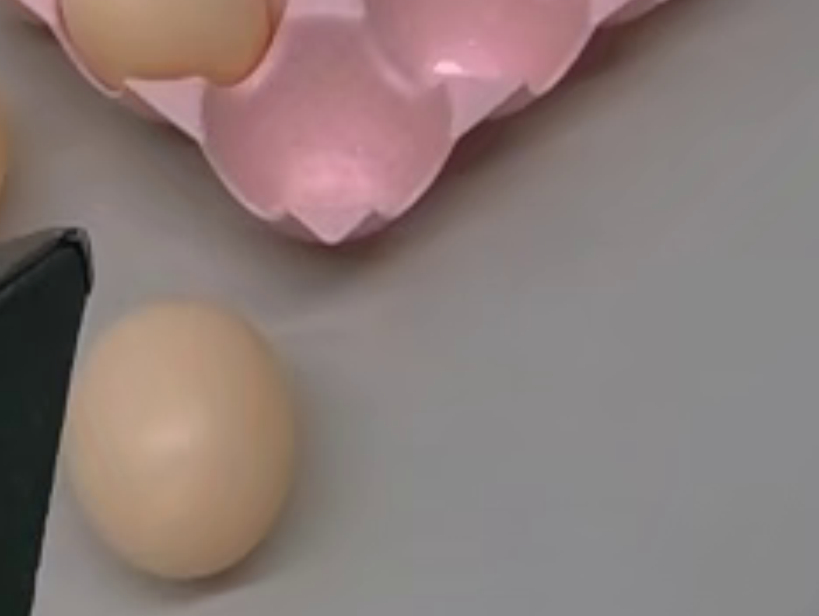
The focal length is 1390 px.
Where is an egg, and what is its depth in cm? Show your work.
Position in the image: (183, 411)
Edges: (182, 302), (182, 579)
Apparent span = 579 - 302 = 277 px
Physical span ≈ 4.4 cm
Depth = focal length · physical span / apparent span = 1390 · 4.4 / 277 = 22.1 cm
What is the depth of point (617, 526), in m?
0.244
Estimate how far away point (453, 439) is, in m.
0.253
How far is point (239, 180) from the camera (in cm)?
27.0
